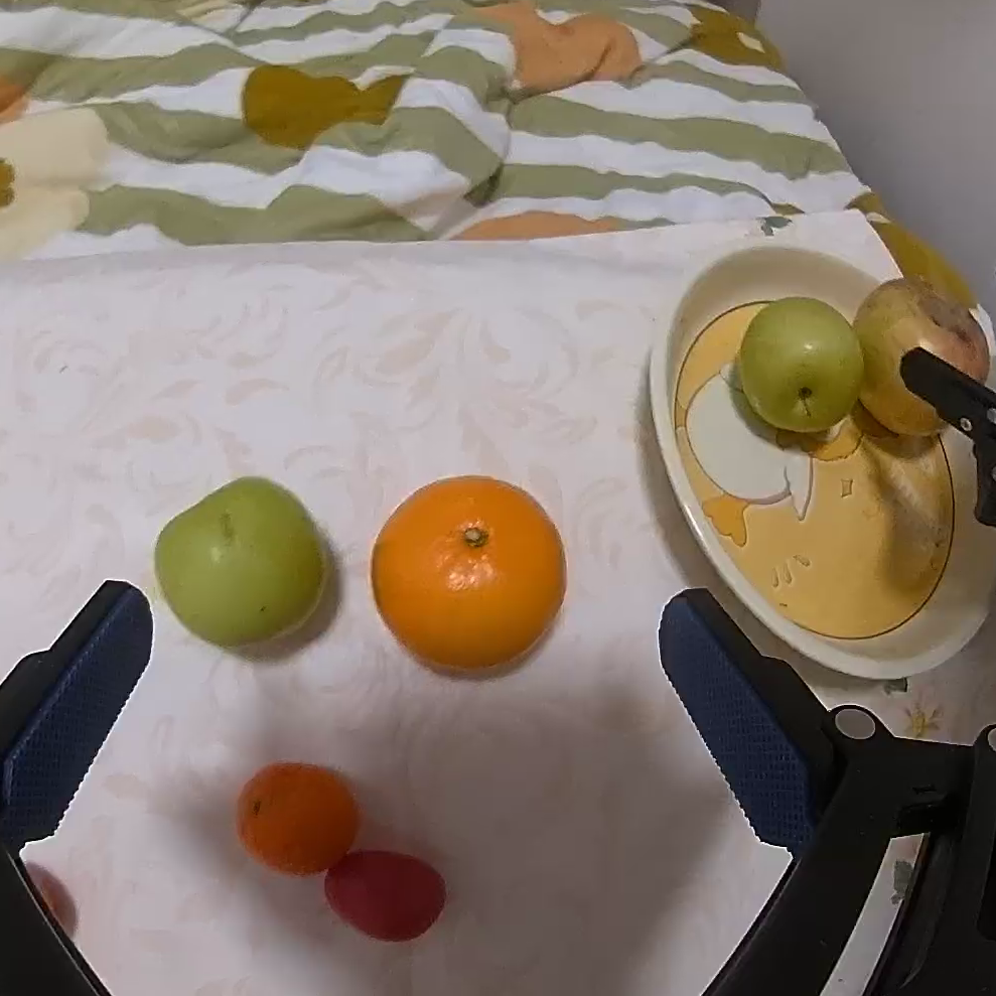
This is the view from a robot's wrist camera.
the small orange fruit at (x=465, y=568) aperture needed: 5 centimeters
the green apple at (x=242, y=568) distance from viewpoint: 16 centimeters
